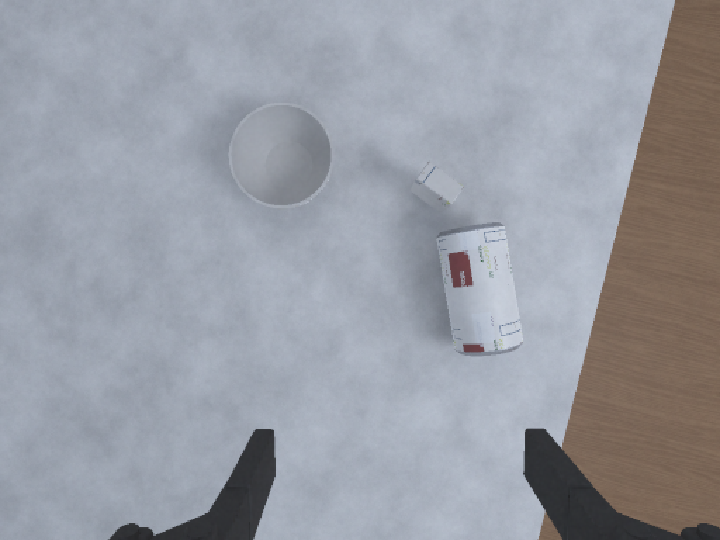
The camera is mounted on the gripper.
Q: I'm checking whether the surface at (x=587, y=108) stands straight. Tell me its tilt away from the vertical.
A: 90°
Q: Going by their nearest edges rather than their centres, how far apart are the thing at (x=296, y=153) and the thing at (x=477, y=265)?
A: 121 millimeters
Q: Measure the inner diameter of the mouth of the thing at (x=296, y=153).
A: 98 millimeters
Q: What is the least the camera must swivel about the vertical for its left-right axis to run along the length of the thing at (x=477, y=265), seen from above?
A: 81°
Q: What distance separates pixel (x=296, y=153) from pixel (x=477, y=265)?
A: 223 millimeters
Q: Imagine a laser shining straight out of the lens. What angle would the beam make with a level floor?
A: 89°
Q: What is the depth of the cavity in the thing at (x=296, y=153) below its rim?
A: 42 millimeters
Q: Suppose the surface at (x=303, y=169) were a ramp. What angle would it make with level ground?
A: 1°
